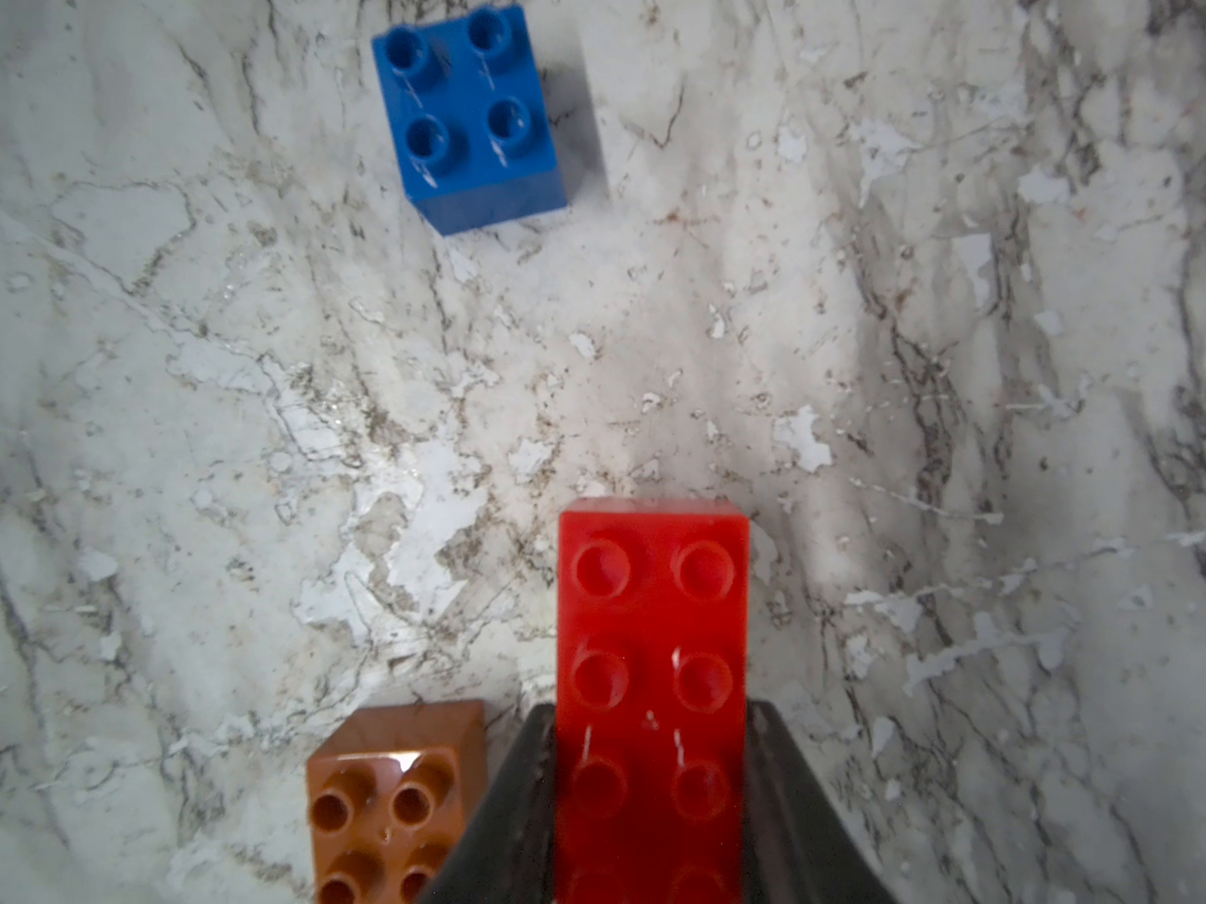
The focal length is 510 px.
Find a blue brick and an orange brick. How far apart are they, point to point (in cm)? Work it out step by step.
Blue brick: pixel (457, 70), depth ≈ 10.1 cm
Orange brick: pixel (396, 770), depth ≈ 10.5 cm
Offset in the image plane ≈ 13.3 cm
Depth offset = 10.5 − 10.1 = 0.4 cm
Distance = √(offset in the image plane² + depth offset²) = √(13.3² + 0.4²) = 13.3 cm
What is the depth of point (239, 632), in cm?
12.1
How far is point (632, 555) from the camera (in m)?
0.07
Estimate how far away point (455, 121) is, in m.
0.10
